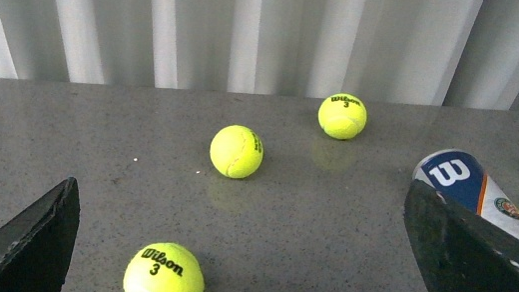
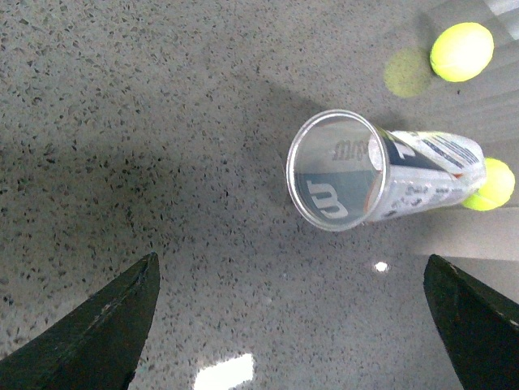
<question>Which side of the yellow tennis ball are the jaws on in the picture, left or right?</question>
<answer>Left.</answer>
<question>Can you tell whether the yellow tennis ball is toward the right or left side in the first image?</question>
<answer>Left.</answer>
